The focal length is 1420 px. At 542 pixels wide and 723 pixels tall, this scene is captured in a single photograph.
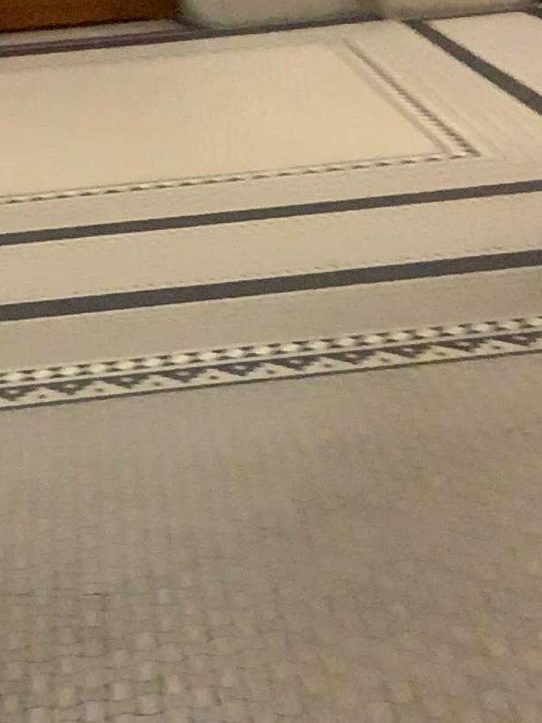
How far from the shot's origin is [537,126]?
477 centimetres

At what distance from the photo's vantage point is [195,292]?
355 centimetres

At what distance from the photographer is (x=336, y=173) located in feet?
14.5

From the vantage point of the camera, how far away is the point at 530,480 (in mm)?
2590

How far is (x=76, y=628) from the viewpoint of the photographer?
2.22 meters

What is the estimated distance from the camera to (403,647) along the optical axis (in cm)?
214

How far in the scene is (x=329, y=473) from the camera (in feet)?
8.69

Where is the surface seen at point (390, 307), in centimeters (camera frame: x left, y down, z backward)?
(-28, -13, -340)

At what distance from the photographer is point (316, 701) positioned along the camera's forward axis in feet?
6.66

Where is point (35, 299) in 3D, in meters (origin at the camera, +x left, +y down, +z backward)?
(0.60, -0.16, -3.57)

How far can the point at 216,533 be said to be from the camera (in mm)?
2467
